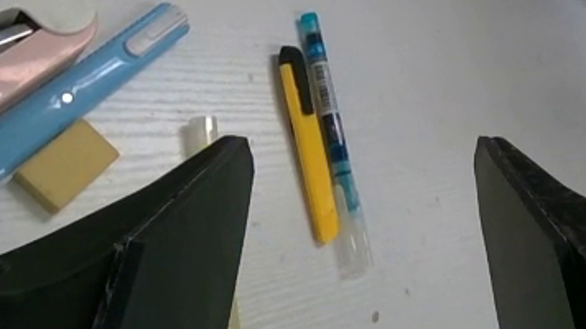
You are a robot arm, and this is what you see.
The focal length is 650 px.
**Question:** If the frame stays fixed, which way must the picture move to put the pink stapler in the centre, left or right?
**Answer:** right

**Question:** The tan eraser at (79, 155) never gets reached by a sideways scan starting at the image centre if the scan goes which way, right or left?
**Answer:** right

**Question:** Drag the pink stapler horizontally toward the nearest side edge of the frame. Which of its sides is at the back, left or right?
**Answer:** right

